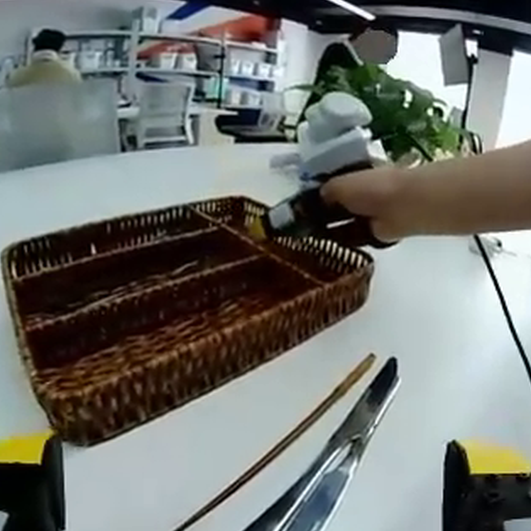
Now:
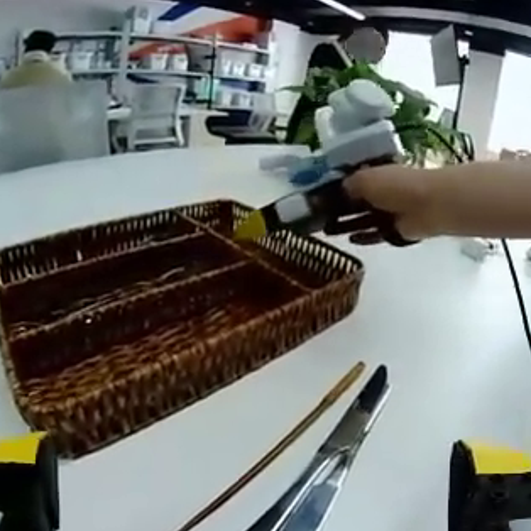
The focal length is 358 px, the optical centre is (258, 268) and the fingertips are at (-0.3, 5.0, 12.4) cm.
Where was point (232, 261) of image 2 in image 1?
[245, 255]
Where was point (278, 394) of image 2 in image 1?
[290, 384]
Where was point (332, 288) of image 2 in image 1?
[343, 281]
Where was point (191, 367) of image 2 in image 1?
[208, 356]
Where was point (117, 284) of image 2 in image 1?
[132, 277]
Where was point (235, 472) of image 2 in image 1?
[249, 459]
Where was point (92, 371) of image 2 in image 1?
[108, 361]
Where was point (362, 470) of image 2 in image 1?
[372, 462]
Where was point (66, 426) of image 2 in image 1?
[83, 413]
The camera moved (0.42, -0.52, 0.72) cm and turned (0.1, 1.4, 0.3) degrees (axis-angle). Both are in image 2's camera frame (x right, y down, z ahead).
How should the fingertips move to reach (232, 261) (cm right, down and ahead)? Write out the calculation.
In image 1: (245, 255)
Lens distortion: small
Without the rotation = (245, 255) rotated by (-0.1, -1.4, -0.3) degrees = (236, 256)
Shift in y = 256 - 261 = -5 px, too small to triangulate
Estimated depth ~ 38.3 cm
Right of the camera = (x - centre x) * depth / focal length = (232 - 258) * 38.3 / 358 = -2.8 cm
Down from the camera = (y - centre y) * depth / focal length = (261 - 268) * 38.3 / 358 = -0.7 cm
From the fingertips = (right, down, depth) - fingertips = (-2.8, -0.7, 38.3) - (-0.3, 5.0, 12.4) = (-2.5, -5.7, 25.9) cm
Would closing now pinch that exact spot? no
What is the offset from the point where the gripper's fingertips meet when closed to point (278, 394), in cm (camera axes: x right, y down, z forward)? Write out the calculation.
In image 1: (290, 384)
Lens distortion: small
Without the rotation = (290, 384) rotated by (-0.1, -1.4, -0.3) degrees = (282, 384)
Shift in y = 384 - 394 = -10 px
Pixels from centre = 384 - 268 = 116 px
Depth = (focal length * move down - pixels from centre * move ahead) / shift = (358 * (-0.52) - 116 * 0.72) / (-10) = (-186.16 - 83.52) / (-10) = -269.68 / (-10) = 27.0 cm
Right of the camera ~ 1.6 cm
Down from the camera ~ 10.0 cm
From the fingertips = (right, down, depth) - fingertips = (1.6, 10.0, 27.0) - (-0.3, 5.0, 12.4) = (1.9, 5.0, 14.6) cm
Would closing now pinch that exact spot? no
